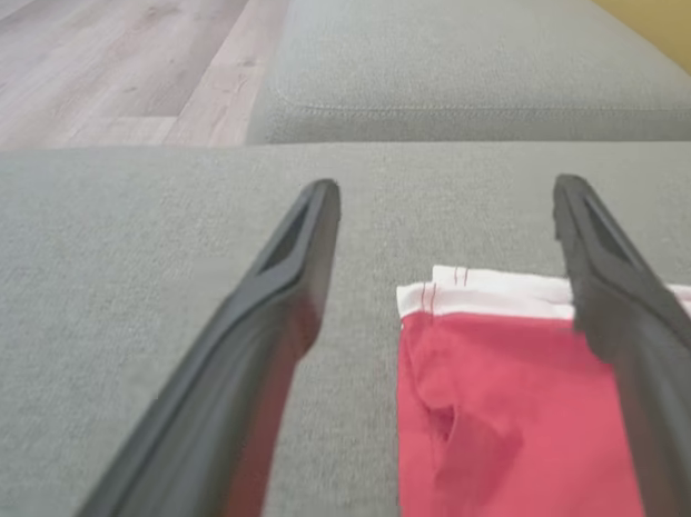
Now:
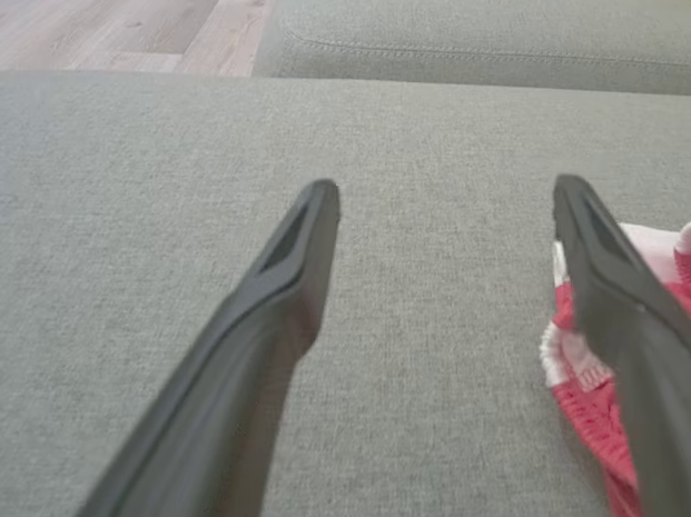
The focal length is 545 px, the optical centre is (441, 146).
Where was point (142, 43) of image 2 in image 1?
[138, 108]
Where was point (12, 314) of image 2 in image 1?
[46, 375]
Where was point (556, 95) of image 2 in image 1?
[527, 148]
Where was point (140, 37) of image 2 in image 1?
[136, 101]
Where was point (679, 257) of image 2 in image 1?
hidden
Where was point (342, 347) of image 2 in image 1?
[336, 390]
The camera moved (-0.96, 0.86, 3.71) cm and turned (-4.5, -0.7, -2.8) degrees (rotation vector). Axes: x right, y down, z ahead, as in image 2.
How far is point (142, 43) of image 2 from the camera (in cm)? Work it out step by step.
Same point in image 1: (138, 108)
Lens distortion: small
Without the rotation = (138, 108) rotated by (4.5, 0.7, 2.8) degrees = (147, 50)
Disparity in y = 50 - 43 = 7 px, too small to triangulate
Depth ~ 120.5 cm
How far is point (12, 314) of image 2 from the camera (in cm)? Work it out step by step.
Same point in image 1: (46, 375)
Lens distortion: too large to triangulate
Depth ~ 19.8 cm
